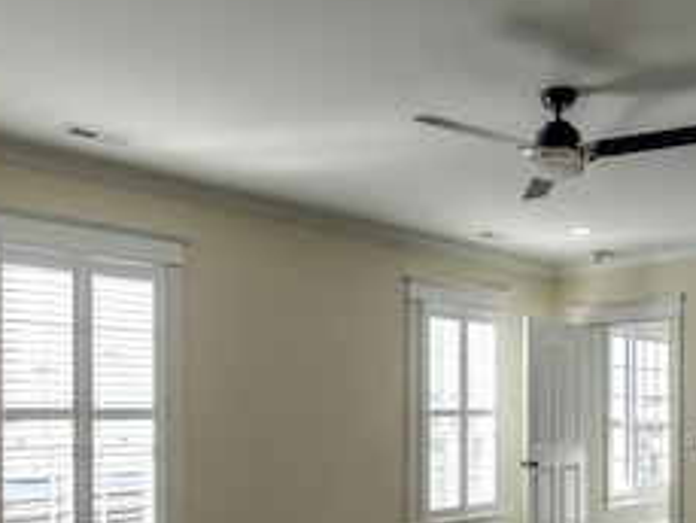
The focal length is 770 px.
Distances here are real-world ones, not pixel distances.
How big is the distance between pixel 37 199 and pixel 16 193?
0.10 metres

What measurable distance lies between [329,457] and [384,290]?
51.7 inches

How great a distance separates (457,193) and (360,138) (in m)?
1.04

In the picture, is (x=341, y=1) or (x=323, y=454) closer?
(x=341, y=1)

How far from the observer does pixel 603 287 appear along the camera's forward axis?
6707 millimetres

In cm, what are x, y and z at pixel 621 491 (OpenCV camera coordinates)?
(296, 246, 762)

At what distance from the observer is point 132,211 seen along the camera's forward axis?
4832 millimetres

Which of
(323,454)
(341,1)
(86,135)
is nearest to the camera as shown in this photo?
(341,1)

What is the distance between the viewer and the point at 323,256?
556cm

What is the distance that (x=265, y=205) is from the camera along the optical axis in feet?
17.4

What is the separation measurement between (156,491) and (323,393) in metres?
1.31

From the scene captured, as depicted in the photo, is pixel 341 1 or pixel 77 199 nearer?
pixel 341 1

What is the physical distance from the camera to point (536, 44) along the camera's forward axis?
2.91 meters

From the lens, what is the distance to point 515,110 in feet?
11.6

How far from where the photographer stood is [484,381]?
6.34 metres

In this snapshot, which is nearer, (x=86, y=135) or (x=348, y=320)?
(x=86, y=135)

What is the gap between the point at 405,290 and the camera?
19.5 feet

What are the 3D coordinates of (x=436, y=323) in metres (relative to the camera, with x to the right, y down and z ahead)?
(0.73, 0.52, 6.10)

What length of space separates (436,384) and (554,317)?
5.47ft

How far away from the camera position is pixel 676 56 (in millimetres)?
2901

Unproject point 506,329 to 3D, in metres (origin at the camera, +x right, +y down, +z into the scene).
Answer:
(1.41, 0.61, 6.60)

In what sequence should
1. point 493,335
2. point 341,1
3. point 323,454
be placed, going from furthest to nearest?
1. point 493,335
2. point 323,454
3. point 341,1

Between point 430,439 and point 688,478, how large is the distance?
214 centimetres
